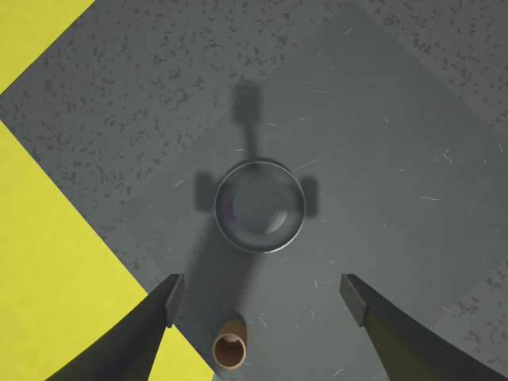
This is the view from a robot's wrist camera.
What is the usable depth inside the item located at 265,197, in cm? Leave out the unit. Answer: 2.1
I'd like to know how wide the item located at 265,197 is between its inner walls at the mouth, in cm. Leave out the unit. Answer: 10.4
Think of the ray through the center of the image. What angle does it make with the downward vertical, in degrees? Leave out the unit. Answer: 6
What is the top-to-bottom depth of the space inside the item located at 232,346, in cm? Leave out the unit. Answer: 3.0
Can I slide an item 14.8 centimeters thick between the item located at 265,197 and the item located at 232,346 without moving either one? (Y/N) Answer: N
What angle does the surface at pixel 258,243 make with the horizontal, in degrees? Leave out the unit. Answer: 45
